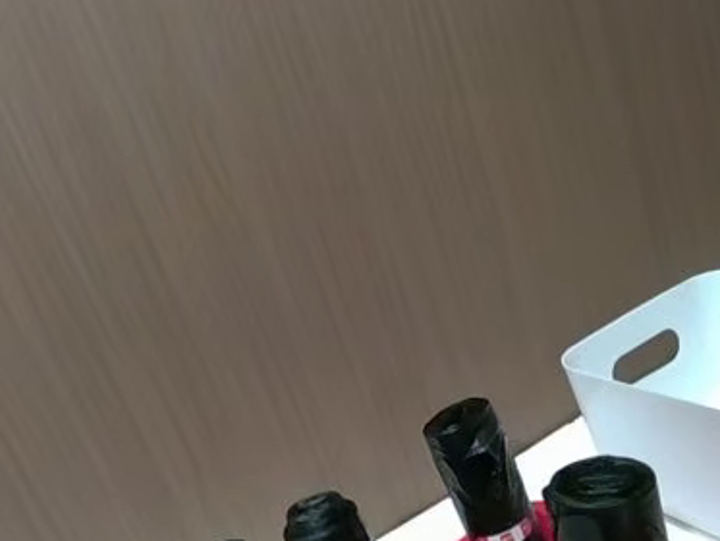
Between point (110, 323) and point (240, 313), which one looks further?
point (240, 313)

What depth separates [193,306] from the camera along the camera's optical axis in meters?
0.55

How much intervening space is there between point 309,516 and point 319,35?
354 mm

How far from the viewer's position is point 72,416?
52.3 cm

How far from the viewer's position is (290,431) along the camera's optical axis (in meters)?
0.59

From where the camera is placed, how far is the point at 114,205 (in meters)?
0.52

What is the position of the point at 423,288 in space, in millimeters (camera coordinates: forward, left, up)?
(632, -53, -16)

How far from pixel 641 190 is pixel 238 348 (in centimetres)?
41.1

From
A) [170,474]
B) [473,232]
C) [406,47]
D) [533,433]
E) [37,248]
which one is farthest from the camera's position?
[533,433]

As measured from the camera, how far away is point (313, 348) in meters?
0.59

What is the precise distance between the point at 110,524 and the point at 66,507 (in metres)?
0.03

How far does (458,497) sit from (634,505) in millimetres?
132

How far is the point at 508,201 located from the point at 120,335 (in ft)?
1.11

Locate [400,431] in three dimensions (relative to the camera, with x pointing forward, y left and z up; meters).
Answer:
(0.635, -0.034, -0.136)

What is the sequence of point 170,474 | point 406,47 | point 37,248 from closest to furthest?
1. point 37,248
2. point 170,474
3. point 406,47

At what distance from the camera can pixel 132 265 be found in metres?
0.53

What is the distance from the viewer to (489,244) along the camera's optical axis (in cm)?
65.5

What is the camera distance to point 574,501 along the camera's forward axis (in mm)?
323

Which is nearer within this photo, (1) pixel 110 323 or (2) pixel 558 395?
(1) pixel 110 323

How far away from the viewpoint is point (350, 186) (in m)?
0.60

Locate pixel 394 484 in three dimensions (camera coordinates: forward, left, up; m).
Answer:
(0.638, -0.030, -0.181)

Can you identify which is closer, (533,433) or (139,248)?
(139,248)

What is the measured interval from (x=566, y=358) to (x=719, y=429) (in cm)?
14.5
